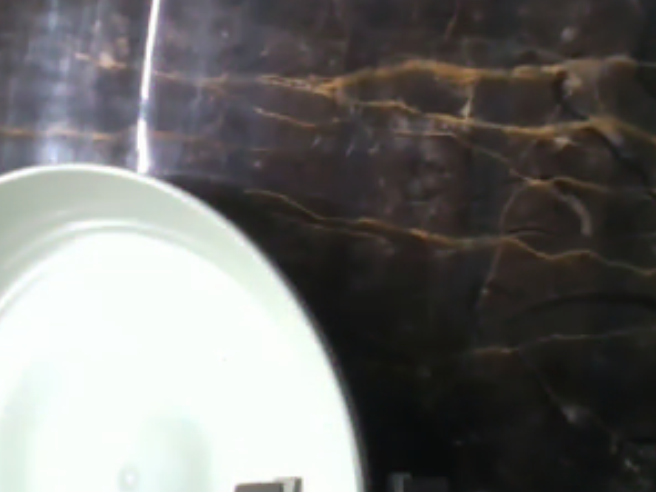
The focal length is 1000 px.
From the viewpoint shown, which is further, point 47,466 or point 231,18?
point 47,466

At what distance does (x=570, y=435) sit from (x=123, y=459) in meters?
0.144

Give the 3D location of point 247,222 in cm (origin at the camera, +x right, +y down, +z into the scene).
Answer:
(-2.4, -0.7, 30.3)

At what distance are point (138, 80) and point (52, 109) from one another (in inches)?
1.44

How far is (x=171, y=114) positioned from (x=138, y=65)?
2.1 cm

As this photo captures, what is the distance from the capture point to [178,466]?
31.2 centimetres

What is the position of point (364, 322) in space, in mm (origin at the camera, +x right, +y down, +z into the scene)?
(10, 22, 285)

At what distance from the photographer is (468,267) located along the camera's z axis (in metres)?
0.271

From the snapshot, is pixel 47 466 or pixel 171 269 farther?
pixel 47 466

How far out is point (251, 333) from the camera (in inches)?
11.69

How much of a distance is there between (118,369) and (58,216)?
5.2 centimetres

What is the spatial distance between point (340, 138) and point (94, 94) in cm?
9.2

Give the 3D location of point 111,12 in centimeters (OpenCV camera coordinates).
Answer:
(-7.0, -7.6, 32.5)

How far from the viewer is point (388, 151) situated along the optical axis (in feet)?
0.922

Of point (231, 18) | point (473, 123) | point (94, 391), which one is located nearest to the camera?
point (473, 123)

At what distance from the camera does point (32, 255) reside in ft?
1.072

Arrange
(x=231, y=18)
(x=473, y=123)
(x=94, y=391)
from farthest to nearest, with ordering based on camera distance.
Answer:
(x=94, y=391) > (x=231, y=18) > (x=473, y=123)

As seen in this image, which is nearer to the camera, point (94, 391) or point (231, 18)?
point (231, 18)

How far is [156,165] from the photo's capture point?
0.318m

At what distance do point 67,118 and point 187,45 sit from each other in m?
0.052

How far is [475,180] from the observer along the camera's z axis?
270 mm

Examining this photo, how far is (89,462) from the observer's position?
328 mm

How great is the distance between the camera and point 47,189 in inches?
12.03
